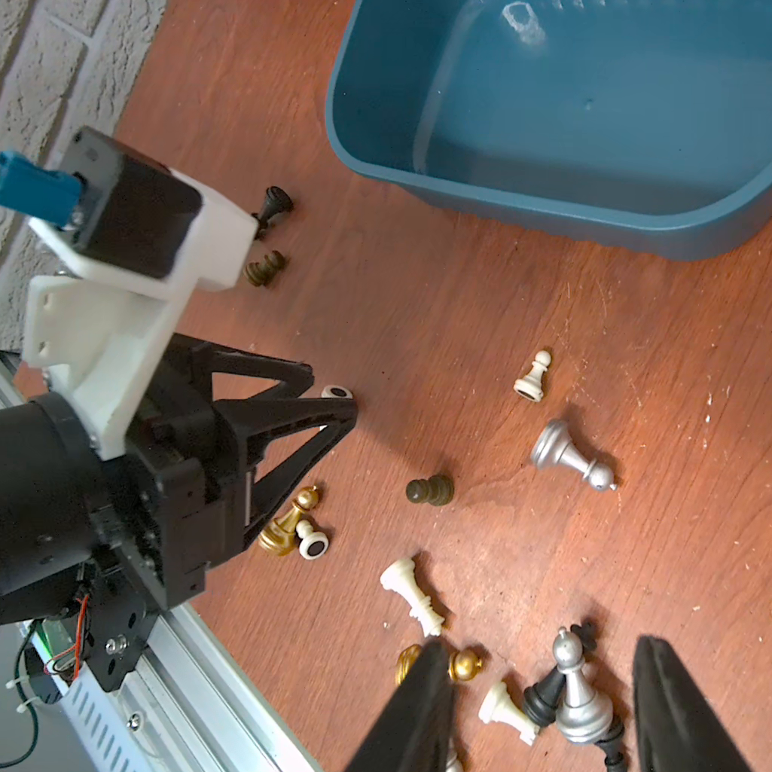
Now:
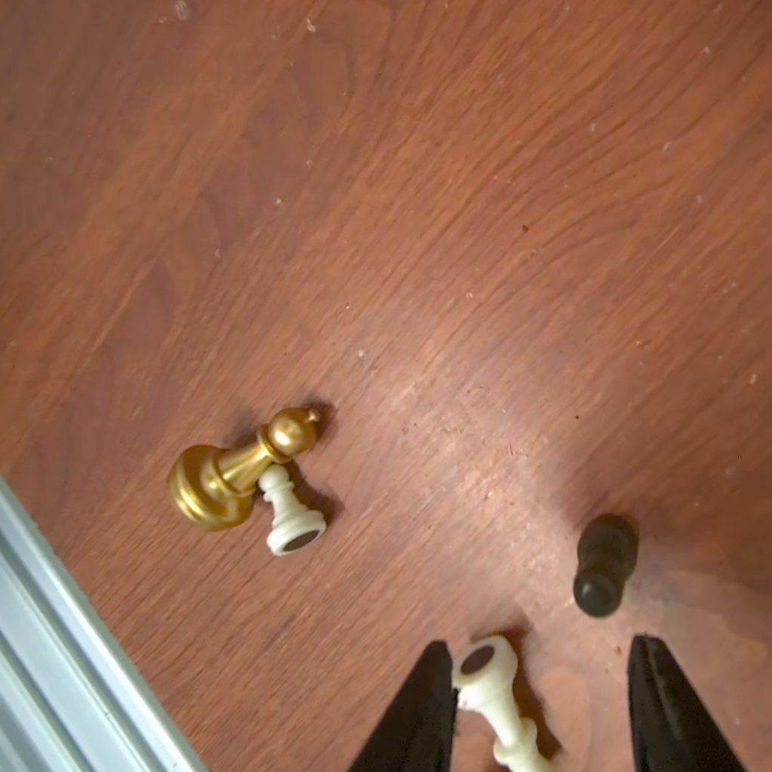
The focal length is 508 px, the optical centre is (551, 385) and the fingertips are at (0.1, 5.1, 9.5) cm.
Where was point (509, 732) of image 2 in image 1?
[414, 599]
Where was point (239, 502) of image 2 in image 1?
[290, 539]
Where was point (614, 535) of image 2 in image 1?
[437, 479]
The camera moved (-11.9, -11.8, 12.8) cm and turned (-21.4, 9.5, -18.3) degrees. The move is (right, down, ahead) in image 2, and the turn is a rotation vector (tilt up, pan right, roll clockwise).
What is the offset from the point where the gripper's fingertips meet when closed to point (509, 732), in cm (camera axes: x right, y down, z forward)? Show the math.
Match in image 1: (414, 599)
Lens distortion: small
Without the rotation = (414, 599) rotated by (21.4, -9.5, 18.3) degrees = (300, 342)
Shift in y = 342 - 732 = -390 px
Pixels from centre = 342 - 385 = -43 px
Depth = (focal length * move down - pixels from centre * move ahead) / shift = (508 * (-11.8) - (-43) * 12.8) / (-390) = (-5994.4 - (-550.4)) / (-390) = -5444 / (-390) = 14.0 cm
Right of the camera ~ -1.1 cm
Down from the camera ~ 9.0 cm
From the fingertips = (right, down, depth) - fingertips = (-1.1, 9.0, 14.0) - (0.1, 5.1, 9.5) = (-1.2, 3.9, 4.5) cm
Between the fingers? no
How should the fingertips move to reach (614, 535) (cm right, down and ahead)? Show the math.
Match in image 1: (437, 479)
Lens distortion: small
Without the rotation = (437, 479) rotated by (21.4, -9.5, 18.3) degrees = (348, 231)
Shift in y = 231 - 535 = -304 px
Pixels from centre = 231 - 385 = -154 px
Depth = (focal length * move down - pixels from centre * move ahead) / shift = (508 * (-11.8) - (-154) * 12.8) / (-304) = (-5994.4 - (-1971.2)) / (-304) = -4023.2 / (-304) = 13.2 cm
Right of the camera ~ 1.7 cm
Down from the camera ~ 3.6 cm
From the fingertips = (right, down, depth) - fingertips = (1.7, 3.6, 13.2) - (0.1, 5.1, 9.5) = (1.6, -1.5, 3.7) cm
Between the fingers? no
